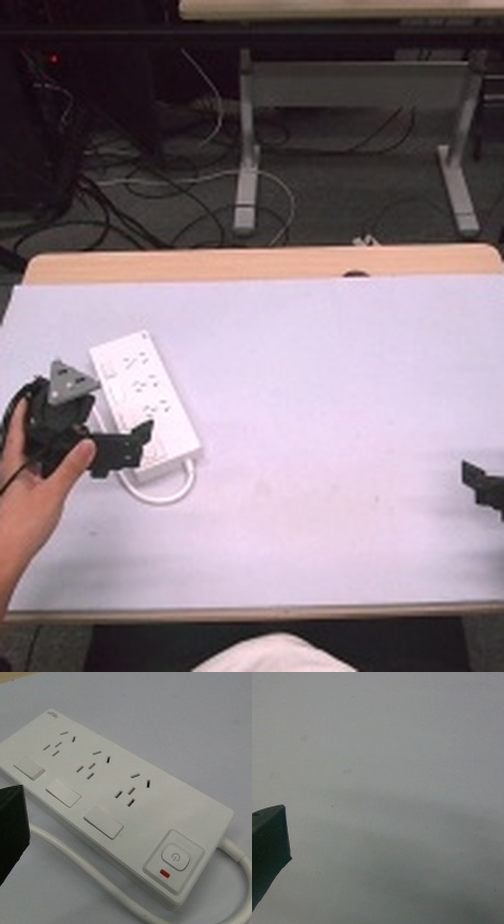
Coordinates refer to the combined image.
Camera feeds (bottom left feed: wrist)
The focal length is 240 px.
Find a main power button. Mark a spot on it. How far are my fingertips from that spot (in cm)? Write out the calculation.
Where the fingertips would meet: pixel (149, 805), depth ≈ 11.2 cm
Main power button: pixel (174, 858), depth ≈ 16.3 cm
Forward = object depth - fingertip depth = 16.3 - 11.2 = 5.1 cm
Right of the fingertips ≈ 2.1 cm
Down from the fingertips ≈ 3.9 cm
Total distance = √(forward² + right² + down²) = √(5.1² + 2.1² + 3.9²) = 6.8 cm
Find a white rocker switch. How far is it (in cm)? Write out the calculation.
Position in the image: (103, 822)
Edges: (88, 810), (118, 833)
Span in the image = √((118 - 88)² + (833 - 810)²) = 38 px
Actual span ≈ 3.0 cm
Depth = focal length × actual span / span in the image = 240 × 3.0 / 38 = 18.9 cm
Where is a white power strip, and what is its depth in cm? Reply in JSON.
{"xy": [115, 801], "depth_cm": 19.2}
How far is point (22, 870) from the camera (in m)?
0.188
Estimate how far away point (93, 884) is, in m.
0.181
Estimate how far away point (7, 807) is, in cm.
7.6
